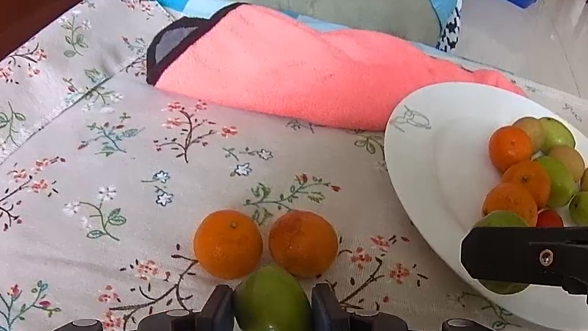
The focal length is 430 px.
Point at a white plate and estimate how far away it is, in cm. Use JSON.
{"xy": [436, 138], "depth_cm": 26.3}
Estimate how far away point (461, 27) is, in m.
1.186
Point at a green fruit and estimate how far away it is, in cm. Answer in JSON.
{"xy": [274, 316], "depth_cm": 13.3}
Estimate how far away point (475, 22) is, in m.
1.242
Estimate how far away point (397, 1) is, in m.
0.373
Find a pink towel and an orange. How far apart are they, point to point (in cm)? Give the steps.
Pink towel: pixel (251, 58), depth ≈ 28.2 cm
Orange: pixel (226, 241), depth ≈ 18.4 cm
Offset across the image ≈ 11.2 cm
Depth offset = 28.2 - 18.4 = 9.8 cm
Total distance = √(offset across the image² + depth offset²) = √(11.2² + 9.8²) = 14.9 cm
